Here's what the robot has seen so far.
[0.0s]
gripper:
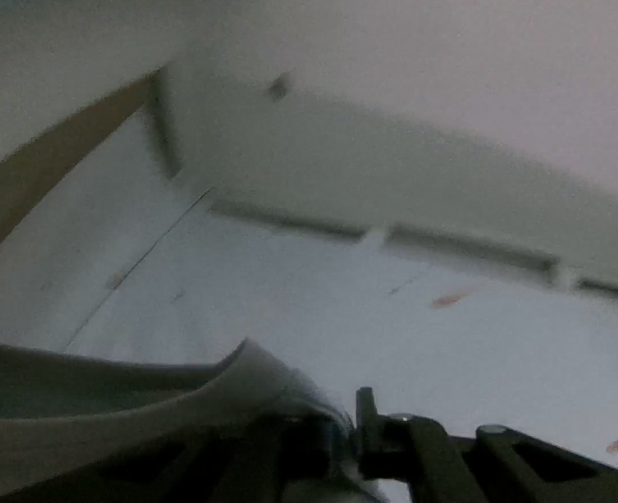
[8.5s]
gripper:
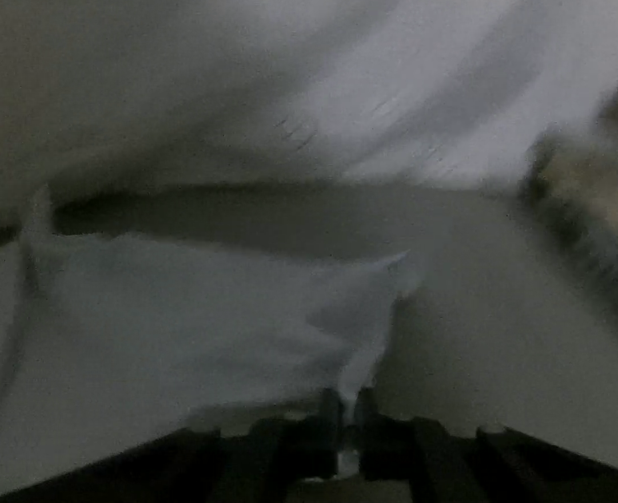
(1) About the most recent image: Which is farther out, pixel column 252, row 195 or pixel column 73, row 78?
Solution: Pixel column 252, row 195
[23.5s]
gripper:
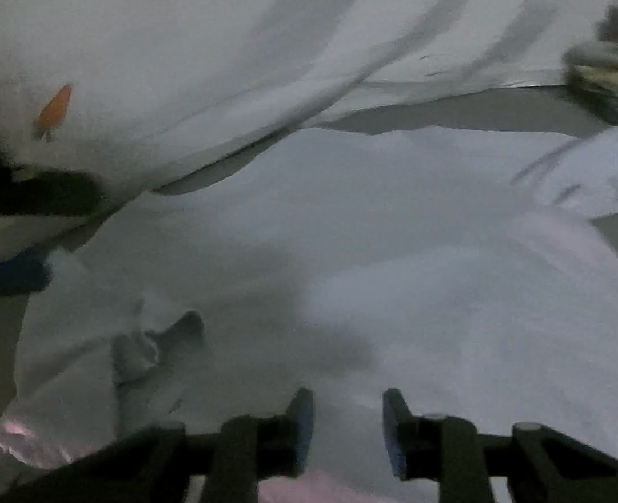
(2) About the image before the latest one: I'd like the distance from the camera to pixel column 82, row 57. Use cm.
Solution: Roughly 23cm
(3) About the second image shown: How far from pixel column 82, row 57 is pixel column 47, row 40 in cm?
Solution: Roughly 3cm
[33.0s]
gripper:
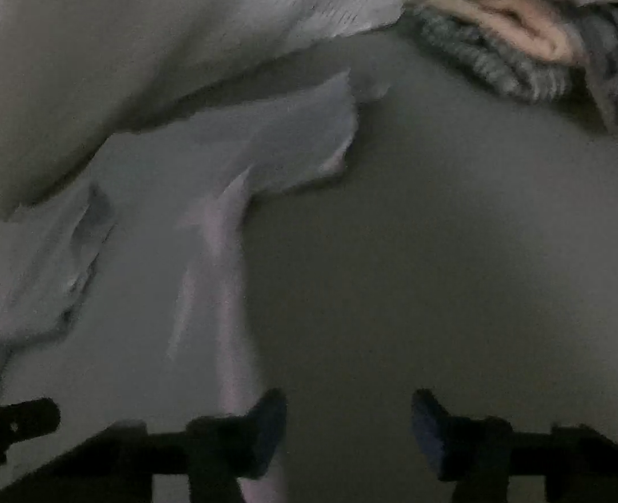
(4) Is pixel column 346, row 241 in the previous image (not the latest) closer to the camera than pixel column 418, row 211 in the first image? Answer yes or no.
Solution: Yes
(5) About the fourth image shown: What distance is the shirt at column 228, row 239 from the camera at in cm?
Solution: Roughly 29cm
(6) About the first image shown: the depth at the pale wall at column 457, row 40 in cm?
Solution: Roughly 89cm
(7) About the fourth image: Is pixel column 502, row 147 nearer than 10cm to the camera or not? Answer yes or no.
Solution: No
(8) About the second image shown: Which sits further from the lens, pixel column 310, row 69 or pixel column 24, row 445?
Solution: Pixel column 310, row 69
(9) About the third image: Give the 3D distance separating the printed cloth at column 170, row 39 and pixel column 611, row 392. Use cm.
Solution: Roughly 47cm
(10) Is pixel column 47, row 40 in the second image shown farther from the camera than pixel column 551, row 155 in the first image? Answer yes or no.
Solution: No
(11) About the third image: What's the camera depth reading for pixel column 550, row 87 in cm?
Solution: Roughly 54cm
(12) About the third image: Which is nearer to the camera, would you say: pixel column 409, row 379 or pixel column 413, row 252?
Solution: Pixel column 409, row 379
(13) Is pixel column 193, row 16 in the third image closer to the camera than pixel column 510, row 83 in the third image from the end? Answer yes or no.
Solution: No
